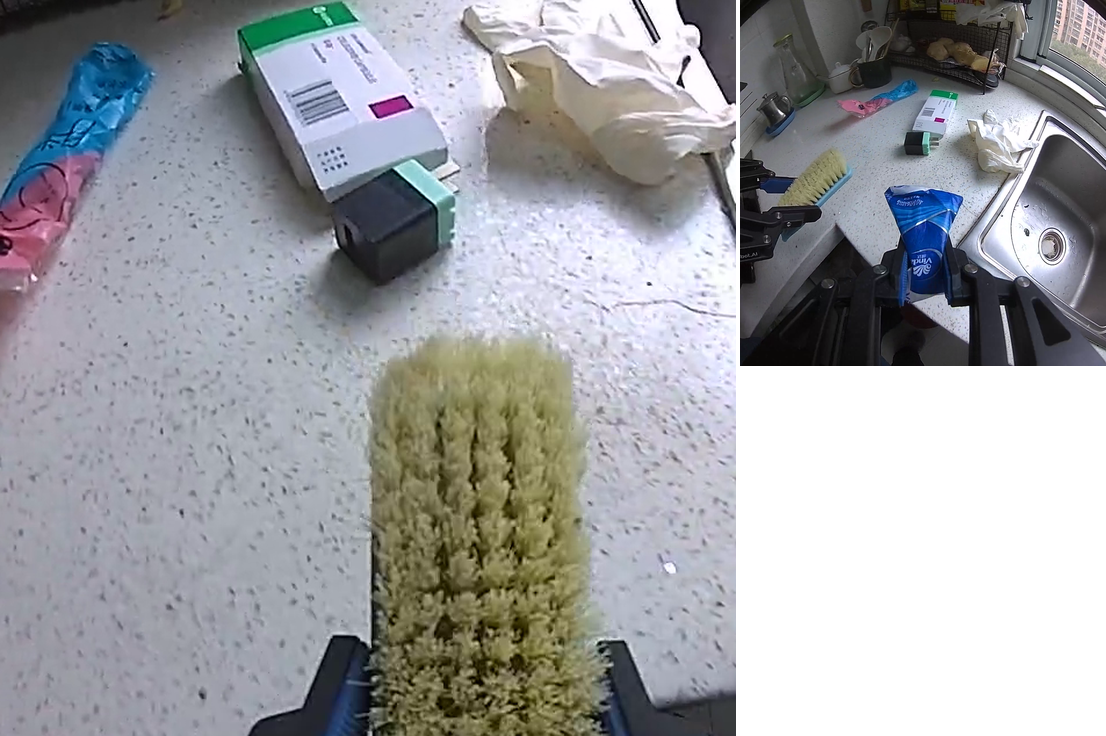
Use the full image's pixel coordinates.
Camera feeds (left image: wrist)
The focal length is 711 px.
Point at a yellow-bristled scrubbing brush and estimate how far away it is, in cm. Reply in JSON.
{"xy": [481, 572], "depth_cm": 10.4}
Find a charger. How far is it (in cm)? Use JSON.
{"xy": [398, 226], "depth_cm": 24.6}
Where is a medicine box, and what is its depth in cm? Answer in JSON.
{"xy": [345, 104], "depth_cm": 27.3}
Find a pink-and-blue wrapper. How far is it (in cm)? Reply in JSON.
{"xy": [43, 189], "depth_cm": 26.3}
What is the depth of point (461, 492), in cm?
10.8
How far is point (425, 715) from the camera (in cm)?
9.6
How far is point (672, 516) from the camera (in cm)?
23.5
